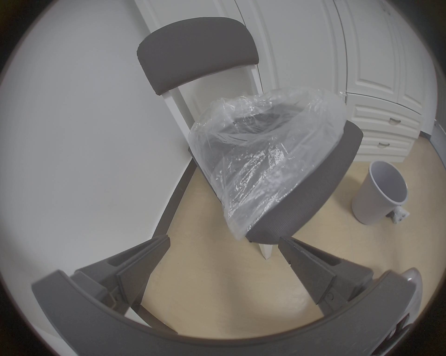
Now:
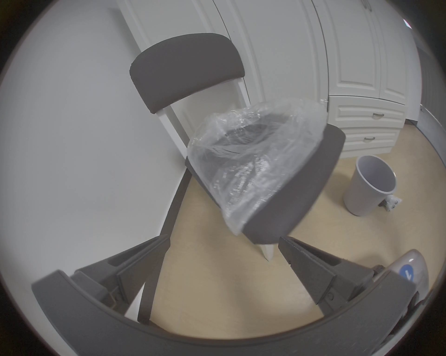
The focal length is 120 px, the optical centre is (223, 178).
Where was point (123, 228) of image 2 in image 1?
[123, 212]
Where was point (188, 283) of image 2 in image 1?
[183, 273]
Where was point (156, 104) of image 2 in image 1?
[162, 85]
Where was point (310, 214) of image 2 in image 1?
[315, 215]
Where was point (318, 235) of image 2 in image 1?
[321, 239]
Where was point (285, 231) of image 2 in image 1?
[288, 232]
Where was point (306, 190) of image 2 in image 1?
[319, 188]
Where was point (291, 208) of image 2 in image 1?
[299, 208]
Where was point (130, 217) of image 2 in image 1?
[131, 201]
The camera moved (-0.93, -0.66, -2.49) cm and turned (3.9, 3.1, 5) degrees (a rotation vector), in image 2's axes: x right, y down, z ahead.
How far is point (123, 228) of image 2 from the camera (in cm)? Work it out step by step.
In image 1: (123, 212)
Lens distortion: too large to triangulate
Depth by eye ~ 43.9 cm
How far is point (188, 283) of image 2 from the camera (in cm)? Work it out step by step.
In image 1: (183, 273)
Lens distortion: too large to triangulate
Depth by eye ~ 46.6 cm
